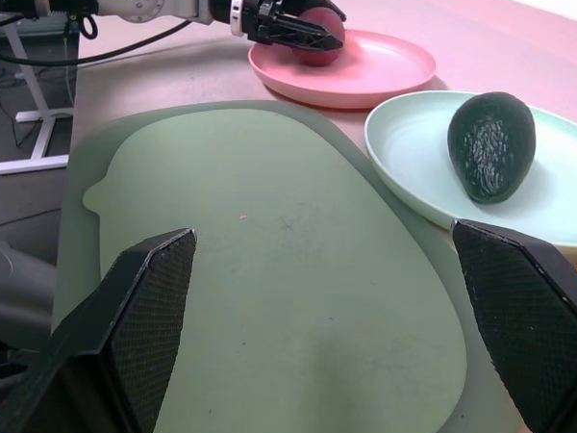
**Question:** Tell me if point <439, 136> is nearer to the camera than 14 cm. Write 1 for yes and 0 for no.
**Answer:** 0

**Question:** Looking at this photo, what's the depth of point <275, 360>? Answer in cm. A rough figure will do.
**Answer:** 17 cm.

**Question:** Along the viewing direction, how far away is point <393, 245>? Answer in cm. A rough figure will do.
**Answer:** 22 cm.

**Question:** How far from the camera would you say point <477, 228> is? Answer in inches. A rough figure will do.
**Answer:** 4 in.

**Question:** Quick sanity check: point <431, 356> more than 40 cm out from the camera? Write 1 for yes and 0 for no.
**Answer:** 0

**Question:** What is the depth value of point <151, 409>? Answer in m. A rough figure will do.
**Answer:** 0.07 m.

